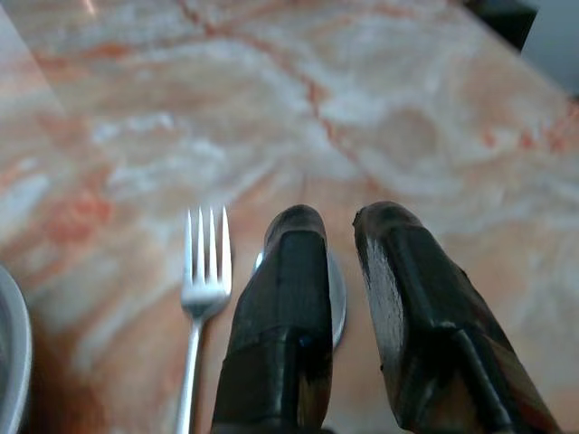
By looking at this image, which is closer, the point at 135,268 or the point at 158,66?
the point at 135,268

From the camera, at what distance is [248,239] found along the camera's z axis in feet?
0.64

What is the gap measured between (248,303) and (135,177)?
0.664 feet

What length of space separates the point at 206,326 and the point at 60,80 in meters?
0.34

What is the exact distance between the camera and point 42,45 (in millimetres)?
445

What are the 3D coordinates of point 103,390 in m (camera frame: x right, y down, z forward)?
(-0.075, 0.069, 0.144)

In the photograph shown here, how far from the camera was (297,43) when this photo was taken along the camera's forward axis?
0.39 m

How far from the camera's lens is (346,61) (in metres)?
0.35

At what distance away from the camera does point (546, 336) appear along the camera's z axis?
5.74 inches

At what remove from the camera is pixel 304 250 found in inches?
2.96

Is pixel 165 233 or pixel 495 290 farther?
pixel 165 233

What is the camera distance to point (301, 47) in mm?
380

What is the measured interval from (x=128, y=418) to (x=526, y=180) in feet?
0.77

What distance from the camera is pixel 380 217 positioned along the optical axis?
0.291ft

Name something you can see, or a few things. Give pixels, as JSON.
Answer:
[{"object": "spoon", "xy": [336, 298]}]

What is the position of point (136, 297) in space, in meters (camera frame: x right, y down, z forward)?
(-0.074, 0.039, 0.174)

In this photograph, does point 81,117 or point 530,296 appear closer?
point 530,296

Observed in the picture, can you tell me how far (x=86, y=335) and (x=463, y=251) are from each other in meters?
0.18
